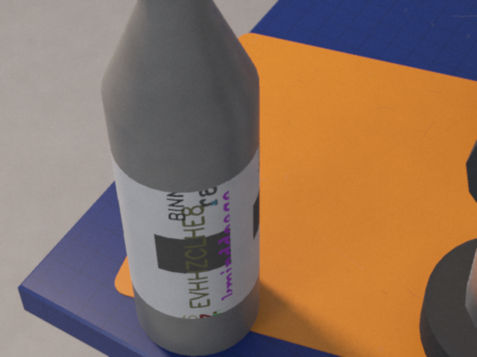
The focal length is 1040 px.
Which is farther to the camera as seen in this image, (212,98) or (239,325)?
(239,325)

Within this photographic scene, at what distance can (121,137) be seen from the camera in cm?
48.8

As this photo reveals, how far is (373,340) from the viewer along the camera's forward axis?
0.62 m

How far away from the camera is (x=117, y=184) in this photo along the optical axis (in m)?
0.53

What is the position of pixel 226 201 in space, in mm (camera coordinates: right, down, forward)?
(-6, 11, 516)

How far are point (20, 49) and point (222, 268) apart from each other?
1.40 meters

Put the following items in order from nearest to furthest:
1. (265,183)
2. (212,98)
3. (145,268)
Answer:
1. (212,98)
2. (145,268)
3. (265,183)

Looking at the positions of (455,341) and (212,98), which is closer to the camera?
(212,98)

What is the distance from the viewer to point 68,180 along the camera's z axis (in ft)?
5.46

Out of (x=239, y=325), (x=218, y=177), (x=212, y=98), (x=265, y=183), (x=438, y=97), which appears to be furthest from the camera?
(x=438, y=97)

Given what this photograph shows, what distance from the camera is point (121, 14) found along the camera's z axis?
1930mm

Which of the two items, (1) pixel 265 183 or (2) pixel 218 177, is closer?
(2) pixel 218 177

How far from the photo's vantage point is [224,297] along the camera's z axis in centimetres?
57.6

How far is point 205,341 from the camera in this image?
60.3cm

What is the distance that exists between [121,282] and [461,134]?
0.856 feet

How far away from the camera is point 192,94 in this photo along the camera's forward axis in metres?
0.46

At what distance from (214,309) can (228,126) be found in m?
0.14

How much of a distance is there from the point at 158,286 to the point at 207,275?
3.1cm

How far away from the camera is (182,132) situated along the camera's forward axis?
47.1 centimetres

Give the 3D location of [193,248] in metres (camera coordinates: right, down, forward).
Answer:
(-0.023, 0.036, 0.534)

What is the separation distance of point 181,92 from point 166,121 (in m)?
0.02

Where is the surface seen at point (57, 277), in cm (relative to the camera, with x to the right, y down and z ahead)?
(-11.4, 6.3, 65.4)

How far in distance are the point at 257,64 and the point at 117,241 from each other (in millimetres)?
189
